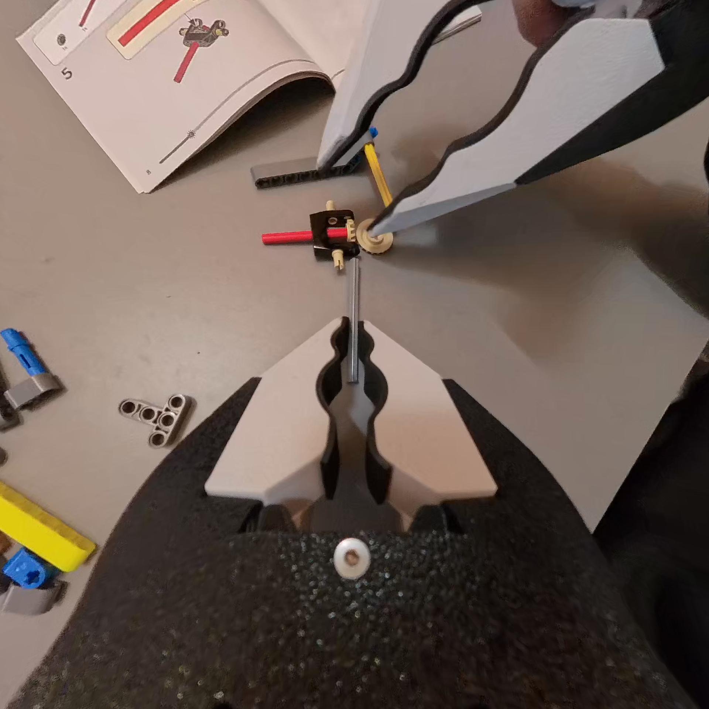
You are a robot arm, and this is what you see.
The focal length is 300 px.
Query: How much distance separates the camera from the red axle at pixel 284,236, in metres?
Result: 0.152 metres
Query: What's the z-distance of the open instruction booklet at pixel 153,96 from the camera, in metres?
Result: 0.147 metres
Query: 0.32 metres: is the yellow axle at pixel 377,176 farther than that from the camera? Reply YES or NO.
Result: NO
